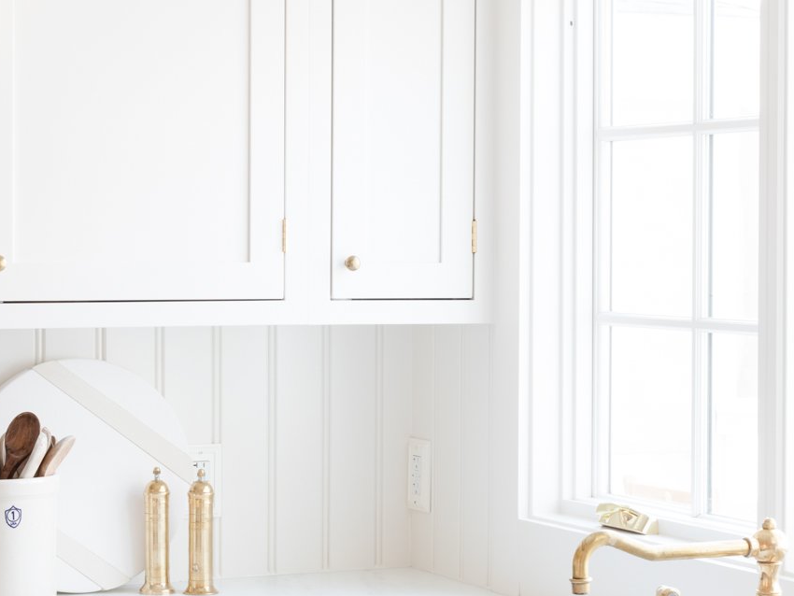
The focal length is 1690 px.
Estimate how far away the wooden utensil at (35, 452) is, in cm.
281.2
